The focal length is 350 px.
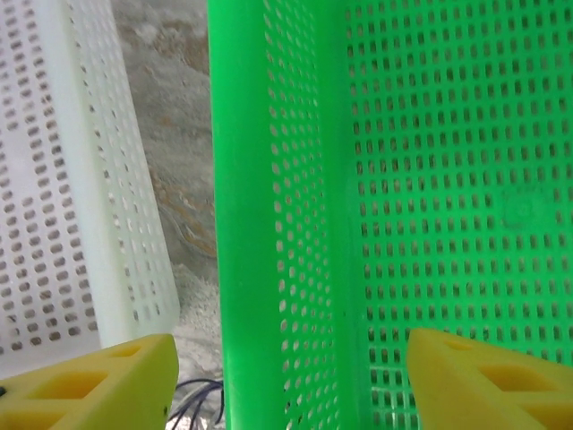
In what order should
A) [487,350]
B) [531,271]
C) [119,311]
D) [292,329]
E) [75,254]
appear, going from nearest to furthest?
[487,350], [119,311], [292,329], [531,271], [75,254]

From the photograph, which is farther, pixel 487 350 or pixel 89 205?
pixel 89 205

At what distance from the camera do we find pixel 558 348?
0.573ft

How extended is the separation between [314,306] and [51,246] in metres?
0.19

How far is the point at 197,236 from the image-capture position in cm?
22.3

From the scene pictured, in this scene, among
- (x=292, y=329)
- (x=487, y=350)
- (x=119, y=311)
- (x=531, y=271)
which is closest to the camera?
(x=487, y=350)

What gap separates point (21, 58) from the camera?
250 millimetres

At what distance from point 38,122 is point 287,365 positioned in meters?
0.24

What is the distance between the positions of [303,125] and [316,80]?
4.0cm

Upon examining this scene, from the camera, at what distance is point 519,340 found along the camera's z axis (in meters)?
0.18

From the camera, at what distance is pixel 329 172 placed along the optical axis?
0.636ft

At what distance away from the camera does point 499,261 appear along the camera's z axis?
0.598 feet

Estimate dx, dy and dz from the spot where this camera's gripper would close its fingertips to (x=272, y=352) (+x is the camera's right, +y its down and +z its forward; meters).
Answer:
(-0.006, 0.010, 0.022)

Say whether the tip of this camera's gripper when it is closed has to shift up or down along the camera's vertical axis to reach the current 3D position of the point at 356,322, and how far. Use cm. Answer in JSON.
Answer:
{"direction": "down", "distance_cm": 2.4}

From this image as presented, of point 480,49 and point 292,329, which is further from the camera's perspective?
point 480,49

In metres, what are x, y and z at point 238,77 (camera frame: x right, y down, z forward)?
(-0.017, -0.047, 0.118)

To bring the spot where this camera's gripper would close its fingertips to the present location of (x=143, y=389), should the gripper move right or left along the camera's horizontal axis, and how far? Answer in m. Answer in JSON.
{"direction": "left", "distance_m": 0.032}

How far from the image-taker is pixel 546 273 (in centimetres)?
17.7

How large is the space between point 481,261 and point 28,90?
1.039ft

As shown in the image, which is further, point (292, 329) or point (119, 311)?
point (292, 329)

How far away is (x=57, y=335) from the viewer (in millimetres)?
235

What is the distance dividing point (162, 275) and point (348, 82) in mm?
151

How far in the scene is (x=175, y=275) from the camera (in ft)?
0.73

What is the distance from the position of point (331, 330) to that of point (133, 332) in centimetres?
10.2

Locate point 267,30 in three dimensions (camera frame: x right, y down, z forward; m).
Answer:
(-0.008, -0.070, 0.132)

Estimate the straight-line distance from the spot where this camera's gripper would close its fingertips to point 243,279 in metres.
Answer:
0.03

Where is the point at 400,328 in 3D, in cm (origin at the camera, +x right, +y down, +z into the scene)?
(6.2, 6.2, 19.1)
